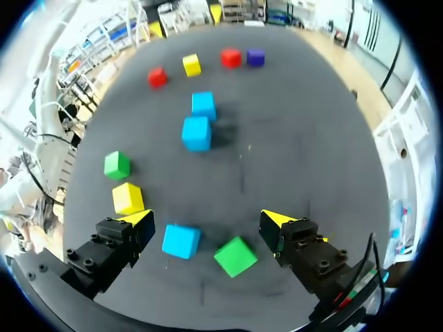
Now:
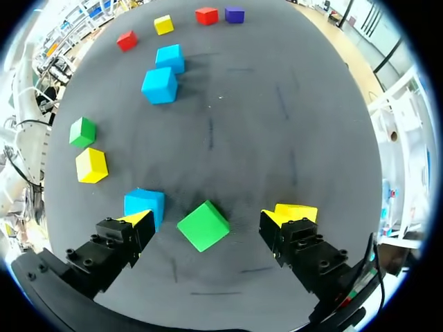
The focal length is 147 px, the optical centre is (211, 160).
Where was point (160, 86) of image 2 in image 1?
[200, 137]
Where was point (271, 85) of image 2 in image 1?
[291, 133]
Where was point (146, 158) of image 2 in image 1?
[184, 199]
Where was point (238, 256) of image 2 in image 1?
[260, 280]
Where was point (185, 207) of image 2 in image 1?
[217, 240]
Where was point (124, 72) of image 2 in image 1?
[156, 112]
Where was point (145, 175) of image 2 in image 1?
[182, 213]
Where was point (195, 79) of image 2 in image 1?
[226, 129]
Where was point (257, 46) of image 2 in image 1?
[277, 92]
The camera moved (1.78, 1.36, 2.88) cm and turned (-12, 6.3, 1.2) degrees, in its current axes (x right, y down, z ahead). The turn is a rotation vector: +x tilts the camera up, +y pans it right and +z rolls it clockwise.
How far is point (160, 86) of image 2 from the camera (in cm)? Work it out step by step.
Match in image 1: (200, 137)
Lens distortion: too large to triangulate
Depth: about 12.6 cm
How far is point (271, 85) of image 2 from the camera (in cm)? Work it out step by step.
Match in image 1: (291, 133)
Lens distortion: too large to triangulate
Depth: about 15.1 cm
